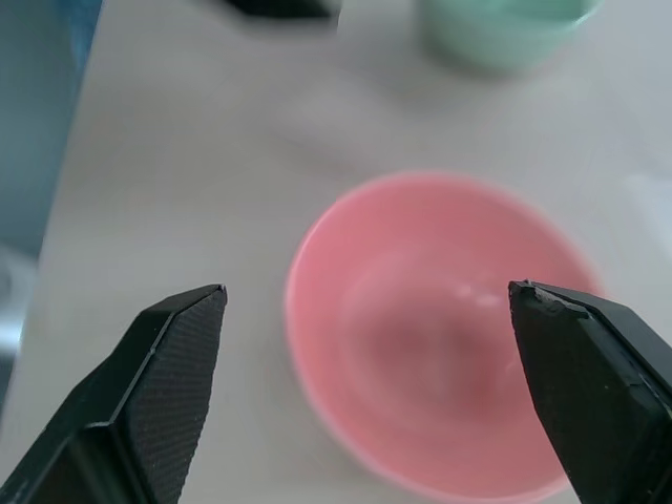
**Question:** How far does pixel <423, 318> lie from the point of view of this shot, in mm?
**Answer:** Approximately 211 millimetres.

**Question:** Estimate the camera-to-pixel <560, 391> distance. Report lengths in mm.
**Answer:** Somewhere near 77 millimetres.

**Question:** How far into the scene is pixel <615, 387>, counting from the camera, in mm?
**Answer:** 63 millimetres or so.

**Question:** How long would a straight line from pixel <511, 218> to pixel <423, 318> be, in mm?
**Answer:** Close to 65 millimetres.

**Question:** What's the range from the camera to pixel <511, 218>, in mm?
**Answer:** 194 millimetres, roughly.

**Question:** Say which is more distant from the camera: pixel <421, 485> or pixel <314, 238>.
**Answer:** Pixel <314, 238>, I'd say.

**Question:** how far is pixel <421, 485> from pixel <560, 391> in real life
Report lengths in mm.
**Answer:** approx 71 millimetres

